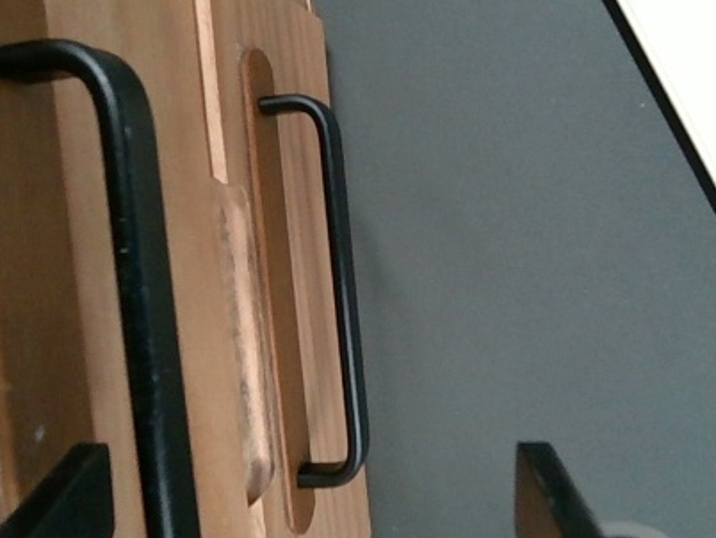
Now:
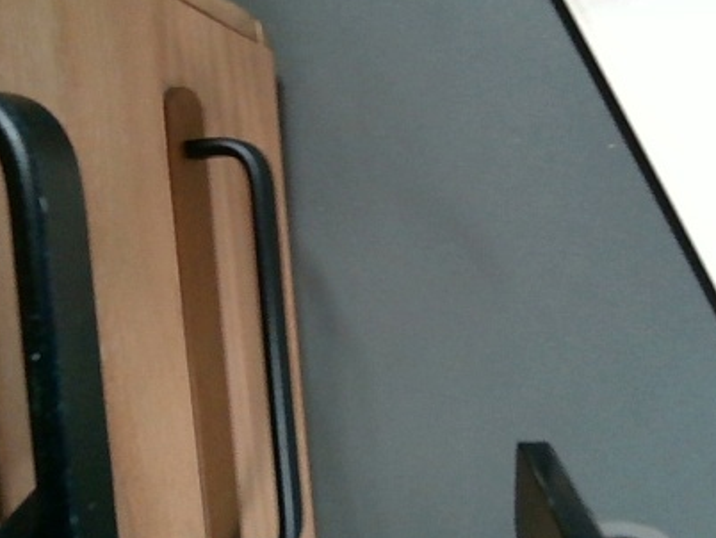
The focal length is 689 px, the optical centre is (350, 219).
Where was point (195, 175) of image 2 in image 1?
[267, 129]
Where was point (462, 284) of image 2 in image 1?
[501, 236]
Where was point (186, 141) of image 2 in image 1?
[260, 98]
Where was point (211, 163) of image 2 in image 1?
[280, 118]
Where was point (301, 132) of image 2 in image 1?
[349, 97]
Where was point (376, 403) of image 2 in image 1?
[421, 349]
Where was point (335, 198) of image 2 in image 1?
[381, 158]
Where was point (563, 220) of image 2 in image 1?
[597, 175]
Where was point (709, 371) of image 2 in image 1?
out of view
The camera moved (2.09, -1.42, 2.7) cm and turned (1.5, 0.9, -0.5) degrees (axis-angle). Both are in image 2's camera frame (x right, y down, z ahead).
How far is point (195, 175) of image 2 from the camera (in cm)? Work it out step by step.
Same point in image 1: (267, 129)
Lens distortion: small
Corrected for the turn = (267, 129) rotated by (-1.5, -0.9, 0.5) degrees = (257, 146)
Disparity in x = 257 − 195 = 62 px
Pixels from centre = 257 − 350 = -93 px
Depth = (focal length × move right − pixels from centre × move ahead) ÷ disparity = (689 × 2.09 − (-93) × 2.7) ÷ 62 = (1440.01 − (-251.1)) ÷ 62 = 1691.11 ÷ 62 = 27.3 cm
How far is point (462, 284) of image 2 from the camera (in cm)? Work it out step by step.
Same point in image 1: (501, 236)
Lens distortion: small
Corrected for the turn = (501, 236) rotated by (-1.5, -0.9, 0.5) degrees = (490, 255)
Disparity in y = 255 − 284 = -29 px
Pixels from centre = 255 − 219 = 36 px
Depth = (focal length × move down − pixels from centre × move ahead) ÷ disparity = (689 × (-1.42) − 36 × 2.7) ÷ (-29) = (-978.38 − 97.2) ÷ (-29) = -1075.58 ÷ (-29) = 37.1 cm
